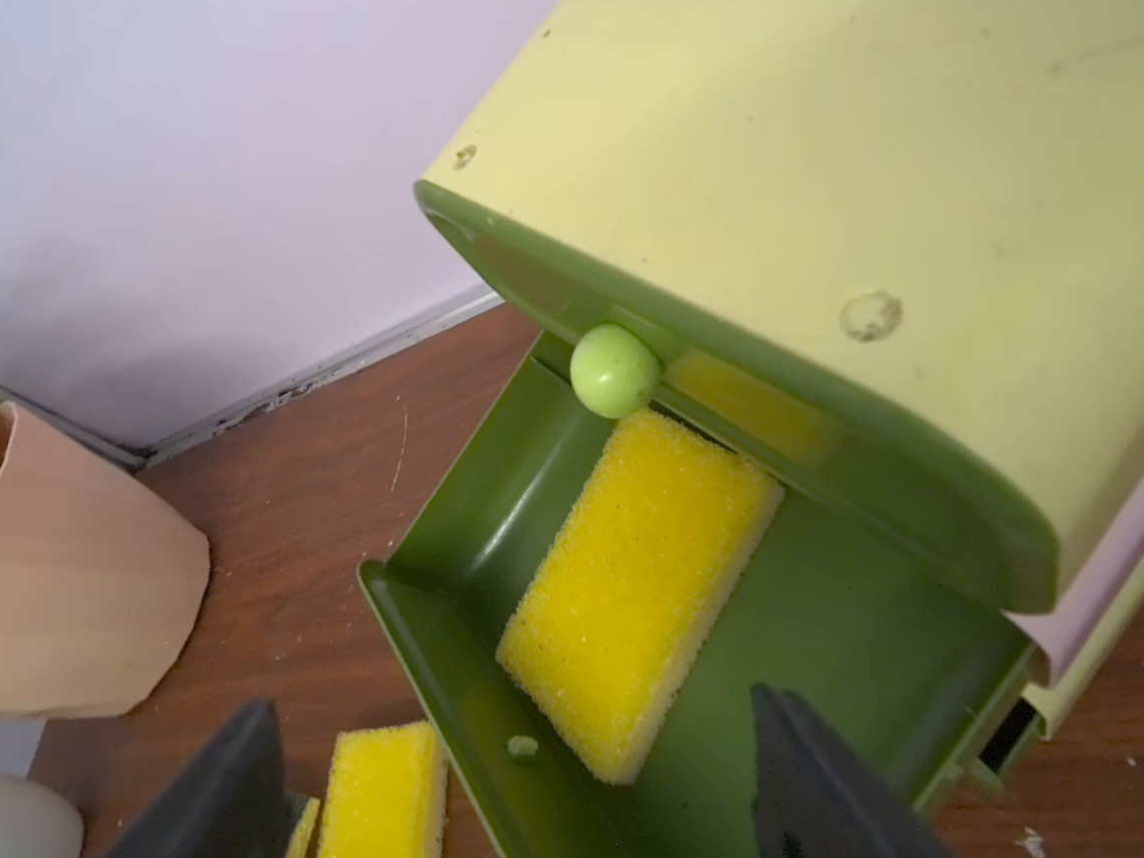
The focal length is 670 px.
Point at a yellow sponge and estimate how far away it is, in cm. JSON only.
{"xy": [653, 545], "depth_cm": 27.5}
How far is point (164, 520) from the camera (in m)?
0.558
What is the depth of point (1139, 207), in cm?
9.9
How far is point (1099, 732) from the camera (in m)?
0.237
